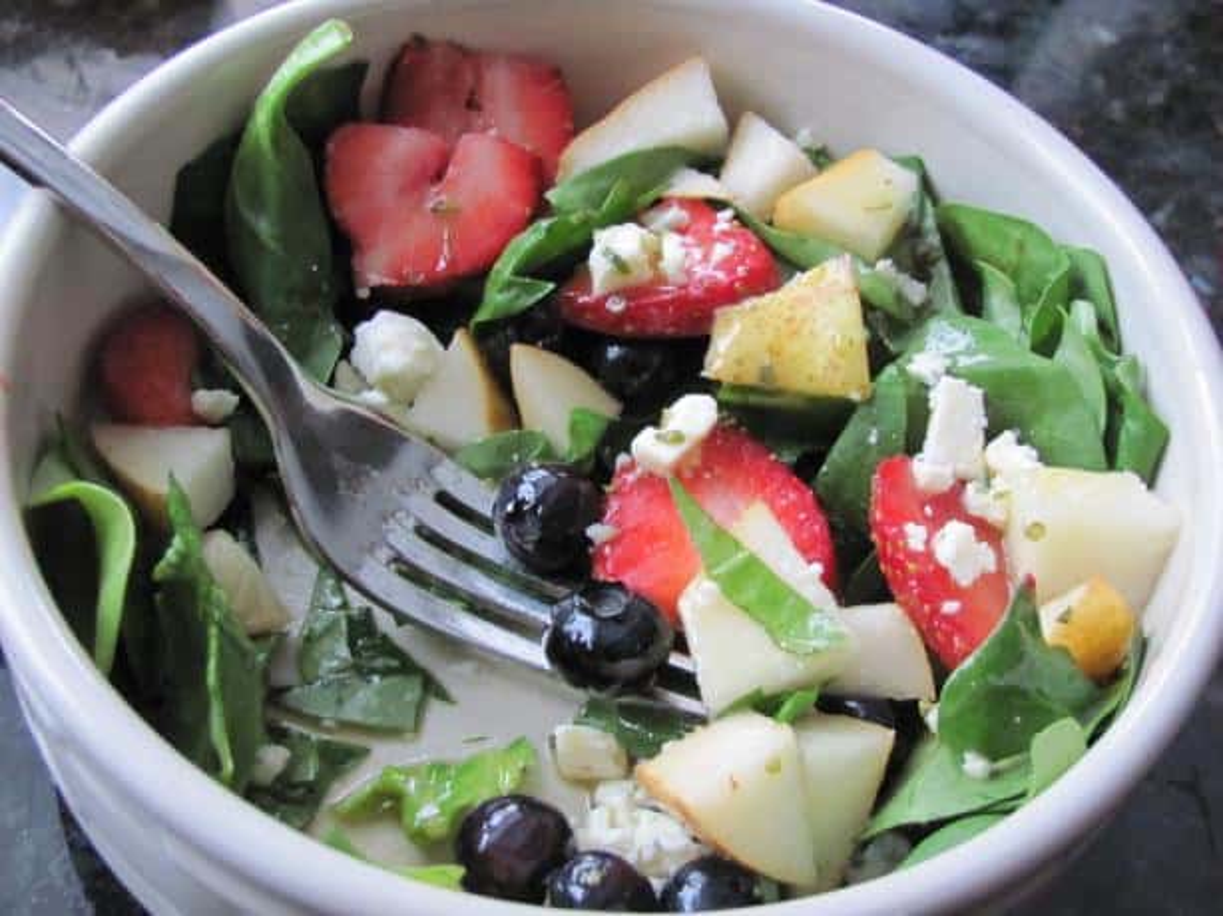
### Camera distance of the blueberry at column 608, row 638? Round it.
14 inches

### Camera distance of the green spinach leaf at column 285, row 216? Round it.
15 inches

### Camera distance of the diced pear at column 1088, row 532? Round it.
14 inches

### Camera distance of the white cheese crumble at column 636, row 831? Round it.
13 inches

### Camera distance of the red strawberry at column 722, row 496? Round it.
15 inches

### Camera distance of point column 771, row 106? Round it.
16 inches

